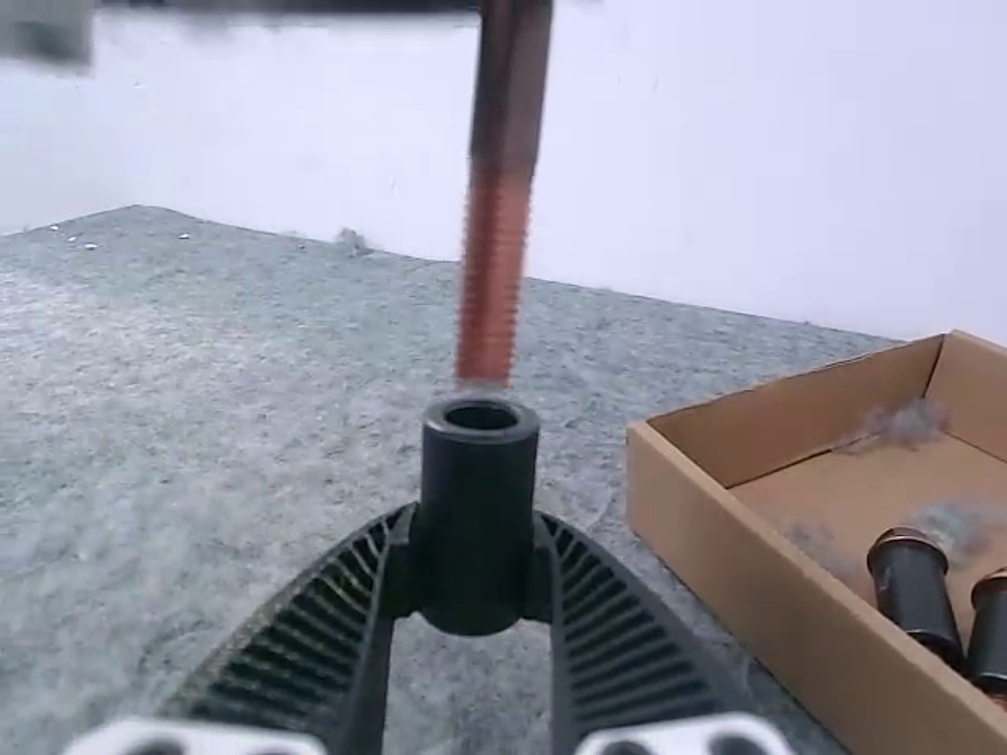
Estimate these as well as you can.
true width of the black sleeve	21 millimetres
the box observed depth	194 millimetres
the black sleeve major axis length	41 millimetres
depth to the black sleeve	114 millimetres
